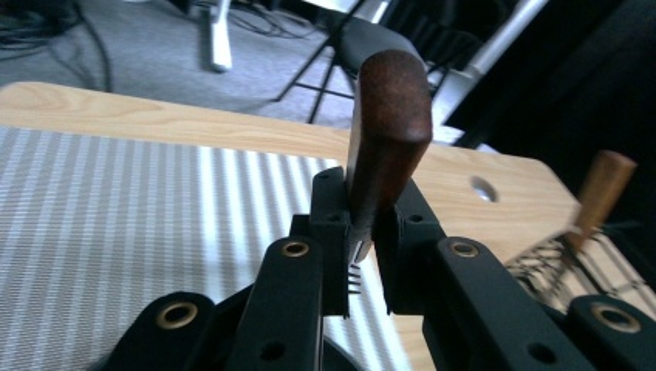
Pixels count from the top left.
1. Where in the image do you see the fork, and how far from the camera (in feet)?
(x=384, y=135), 0.2 feet
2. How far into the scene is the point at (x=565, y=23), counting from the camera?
Close to 4.2 feet.
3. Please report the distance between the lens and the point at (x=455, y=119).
It's roughly 5.3 feet from the lens.
